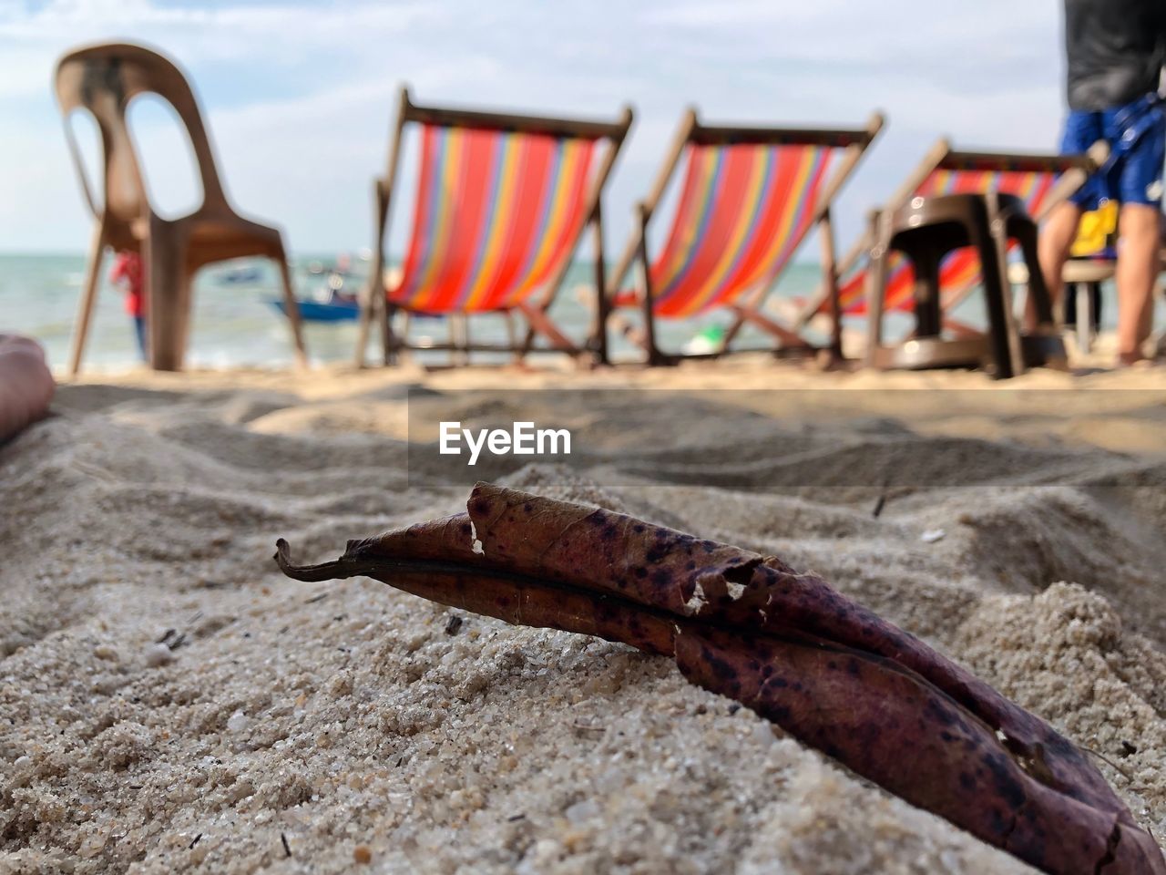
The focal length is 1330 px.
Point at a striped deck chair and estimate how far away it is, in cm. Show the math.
Position in the image: (950, 181)
Endpoints: (799, 325), (1098, 153)
Size in pixels = sqrt((1098 - 799)**2 + (325 - 153)**2) = 345 px
True size ~ 90.0 cm
Distance = focal length * true size / size in pixels = 1330 * 90.0 / 345 = 347.0 cm
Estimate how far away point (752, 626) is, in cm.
132.9
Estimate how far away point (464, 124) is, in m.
3.177
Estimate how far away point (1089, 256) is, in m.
3.518
